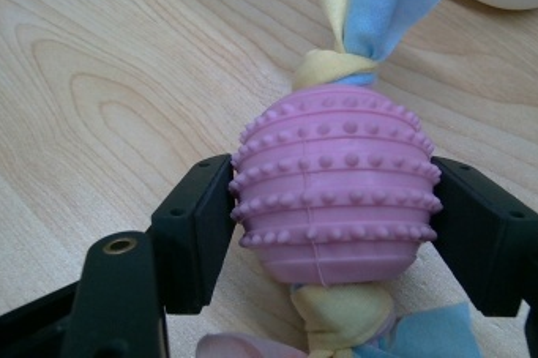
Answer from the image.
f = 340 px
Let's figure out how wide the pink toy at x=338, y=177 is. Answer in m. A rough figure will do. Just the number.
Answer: 0.05
